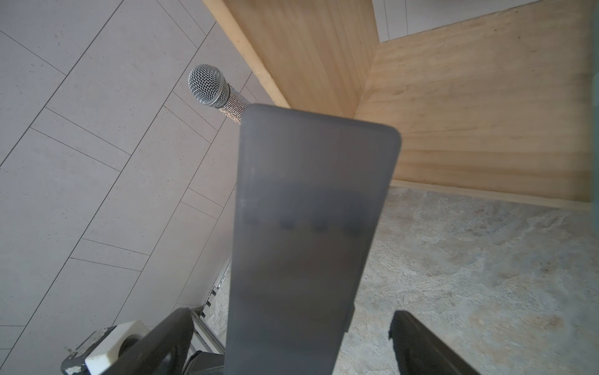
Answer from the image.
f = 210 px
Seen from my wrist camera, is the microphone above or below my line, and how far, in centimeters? 8.4 centimeters up
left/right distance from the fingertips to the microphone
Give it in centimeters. 11.1 centimeters to the left
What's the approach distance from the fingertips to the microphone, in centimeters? about 25.5 centimeters
